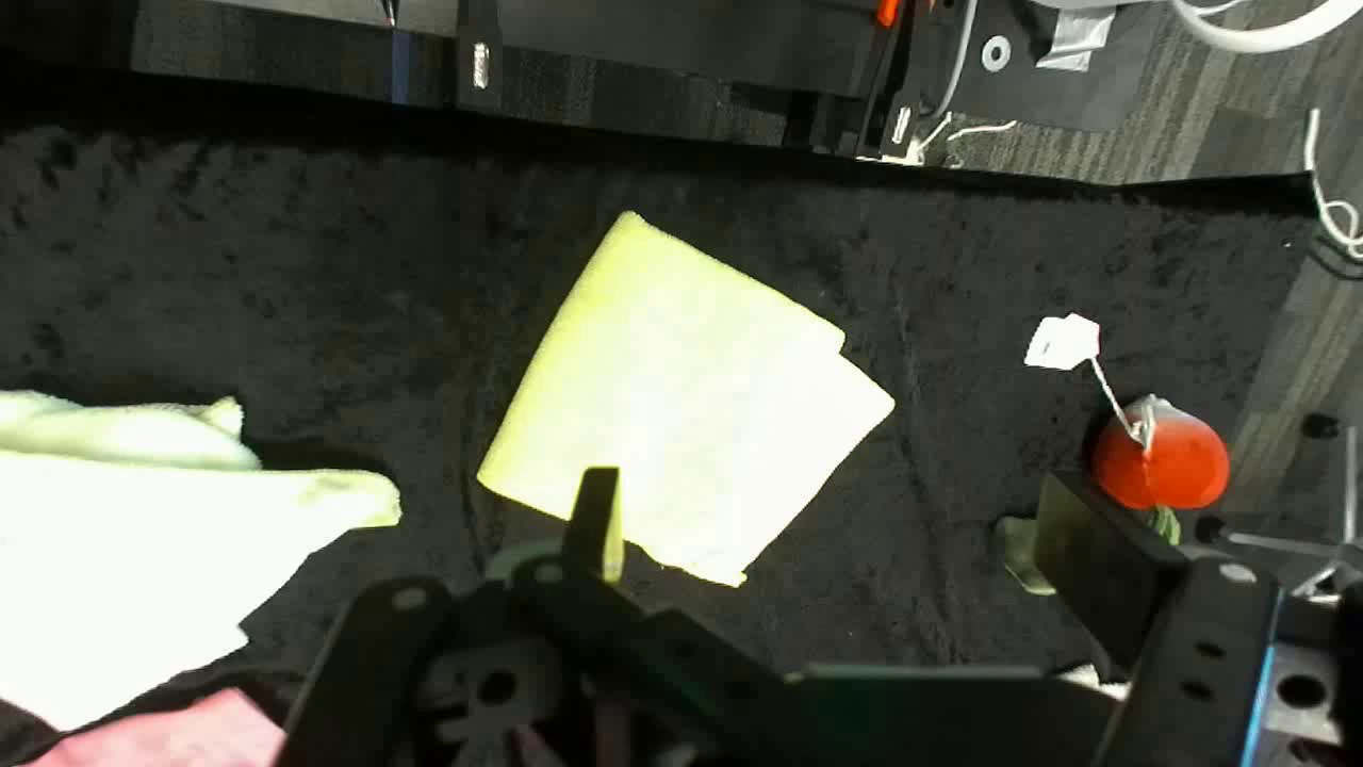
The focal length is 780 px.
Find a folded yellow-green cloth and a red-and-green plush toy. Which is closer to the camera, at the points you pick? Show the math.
Folded yellow-green cloth: at (682, 394), depth ≈ 42.7 cm
Red-and-green plush toy: at (1161, 464), depth ≈ 54.0 cm
Depths: 42.7 < 54.0
Closer to the camera: folded yellow-green cloth
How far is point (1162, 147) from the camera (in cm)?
160.4
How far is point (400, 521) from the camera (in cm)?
42.3
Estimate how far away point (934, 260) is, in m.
0.46
